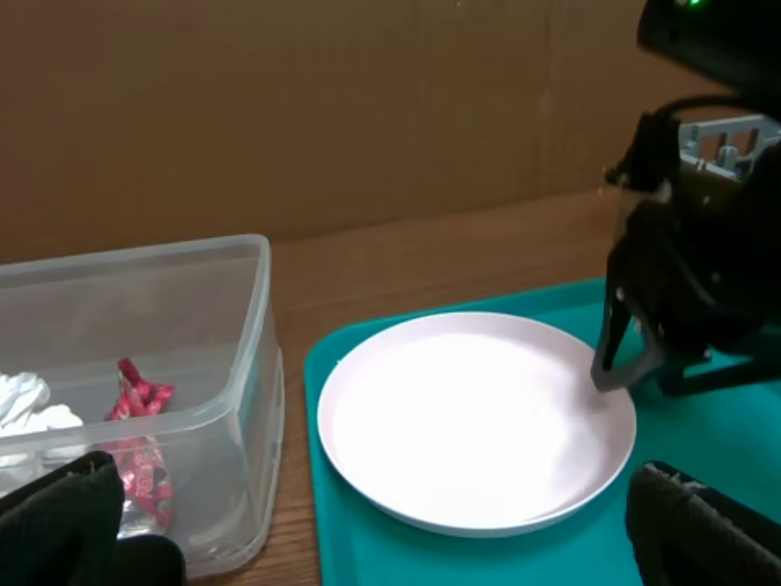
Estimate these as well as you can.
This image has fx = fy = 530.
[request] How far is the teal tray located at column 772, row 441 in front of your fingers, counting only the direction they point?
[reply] Around 6.3 in forward.
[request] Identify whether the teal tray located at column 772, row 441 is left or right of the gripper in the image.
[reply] My answer: right.
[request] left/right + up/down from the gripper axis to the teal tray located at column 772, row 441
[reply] Go 8.8 in right and 5.3 in down.
